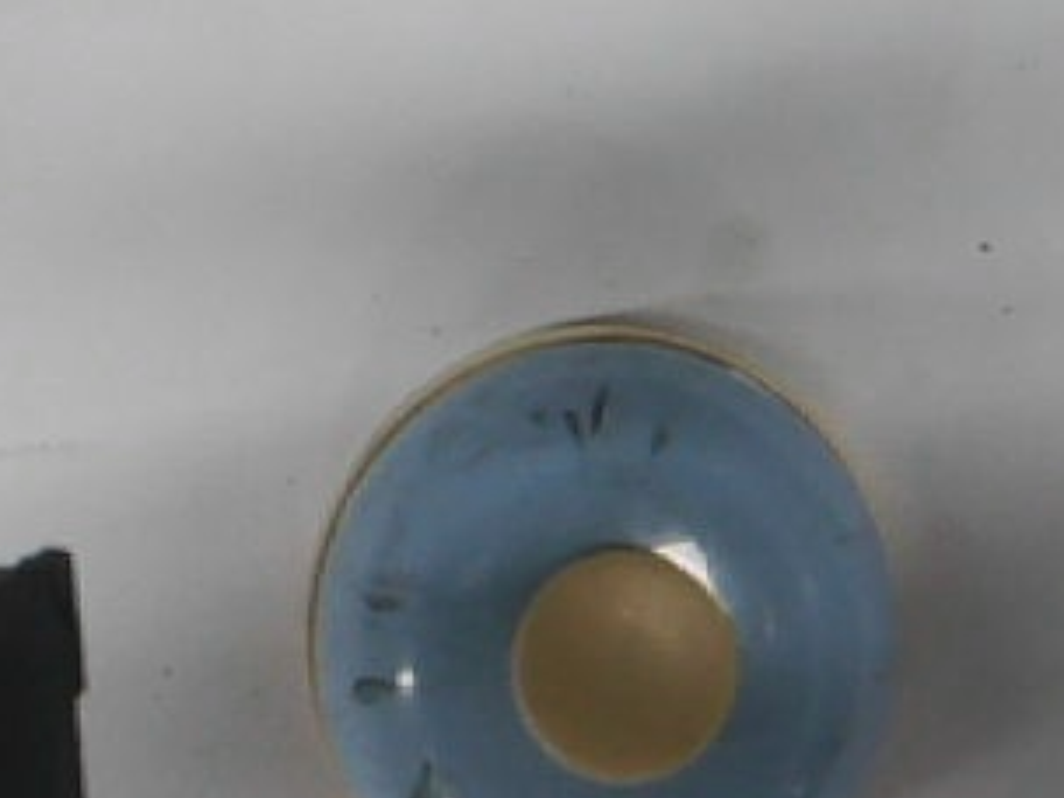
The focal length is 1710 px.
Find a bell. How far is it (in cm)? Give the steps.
Position in the image: (603, 628)
Endpoints: (334, 744), (874, 519)
Size in pixels = √((874 − 334)² + (744 − 519)²) = 585 px
Physical size ≈ 5.6 cm
Distance from the camera = focal length × physical size / size in pixels = 1710 × 5.6 / 585 = 16.4 cm
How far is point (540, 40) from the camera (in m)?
0.201
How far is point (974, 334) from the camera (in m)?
0.202
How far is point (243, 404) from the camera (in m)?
0.195
